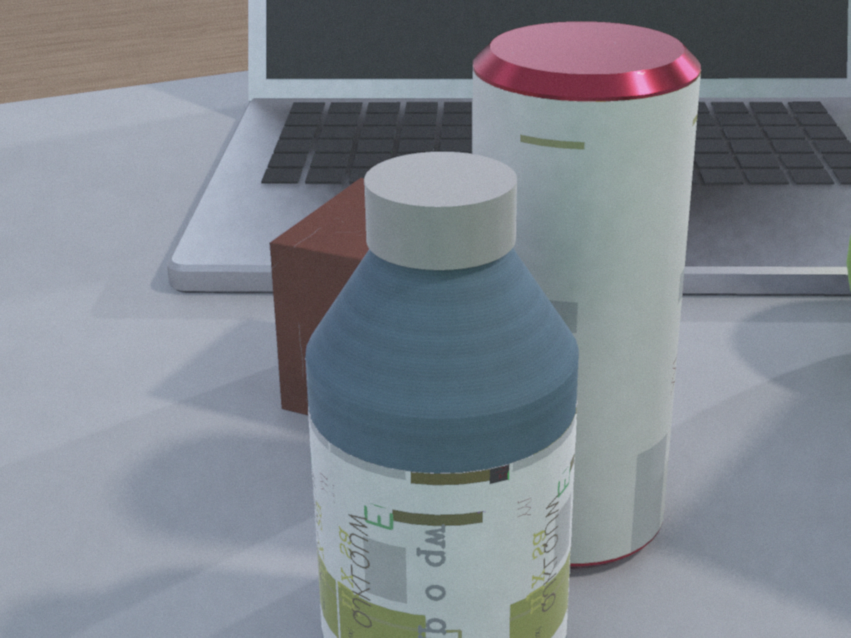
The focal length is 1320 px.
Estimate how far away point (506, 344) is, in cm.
25.7
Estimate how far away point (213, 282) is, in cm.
49.7
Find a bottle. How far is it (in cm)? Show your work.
Pixel: (442, 419)
Edge pixels: (307, 395), (576, 395)
Size in pixels = 576 − 307 = 269 px
Physical size ≈ 5.5 cm
Distance = focal length × physical size ÷ size in pixels = 1320 × 5.5 ÷ 269 = 27.0 cm
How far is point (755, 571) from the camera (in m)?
0.348
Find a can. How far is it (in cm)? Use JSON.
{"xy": [602, 241], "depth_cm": 30.3}
